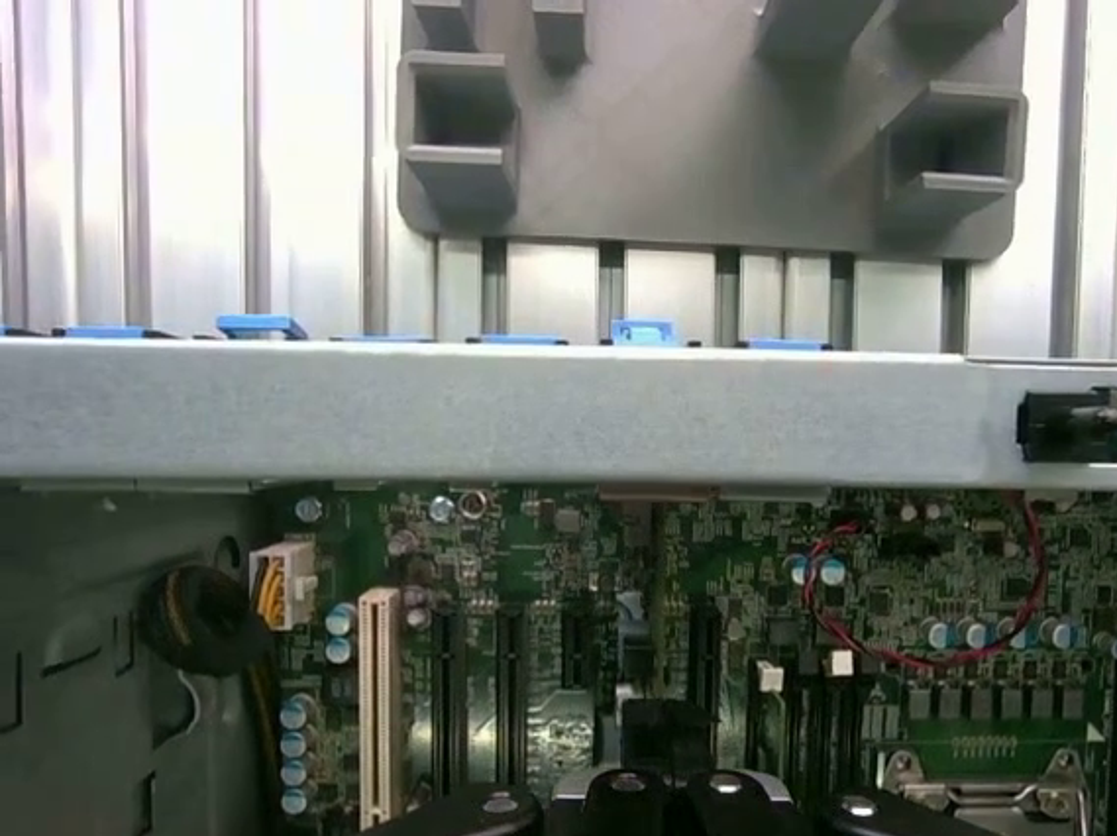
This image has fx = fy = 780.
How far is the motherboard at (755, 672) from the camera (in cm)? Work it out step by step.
Physical span ≈ 27.5 cm
Edge pixels: (279, 659), (1113, 682)
Span in pixels = √((1113 - 279)² + (682 - 659)²) = 834 px
Depth = focal length × physical span / span in pixels = 780 × 27.5 / 834 = 25.7 cm
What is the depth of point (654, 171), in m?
0.26
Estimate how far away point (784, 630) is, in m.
0.25
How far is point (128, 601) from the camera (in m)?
0.18
